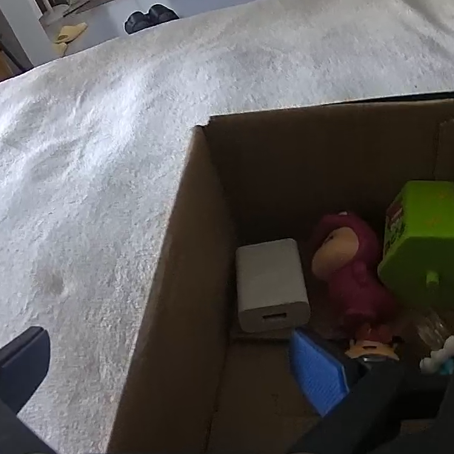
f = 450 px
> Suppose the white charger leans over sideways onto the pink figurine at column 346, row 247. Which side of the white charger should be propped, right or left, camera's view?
right
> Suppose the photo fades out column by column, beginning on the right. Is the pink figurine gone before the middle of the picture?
yes
